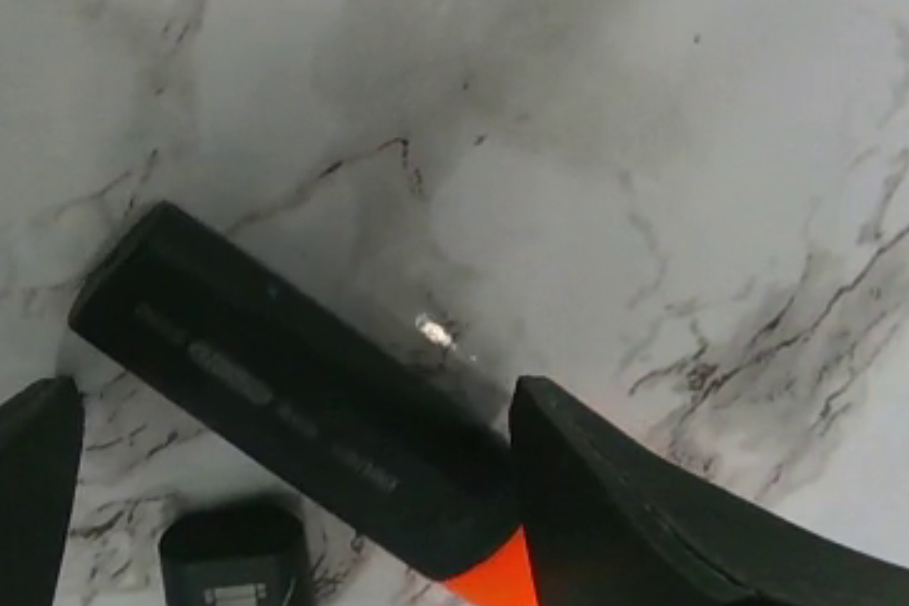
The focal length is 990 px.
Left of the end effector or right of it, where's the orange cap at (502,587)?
right
